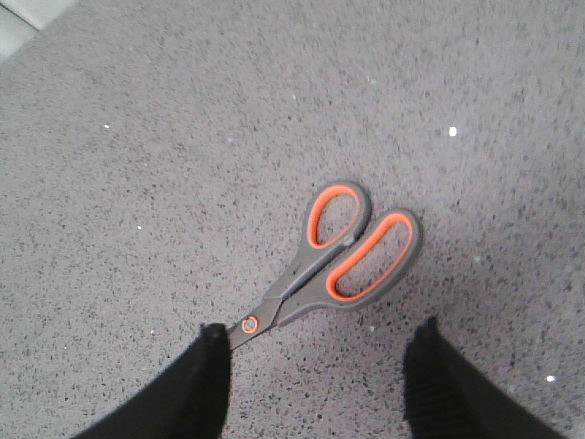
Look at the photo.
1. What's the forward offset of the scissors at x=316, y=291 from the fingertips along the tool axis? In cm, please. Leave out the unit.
16.6
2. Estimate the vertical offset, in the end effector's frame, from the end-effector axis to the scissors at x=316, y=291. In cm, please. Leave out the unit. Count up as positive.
-7.3
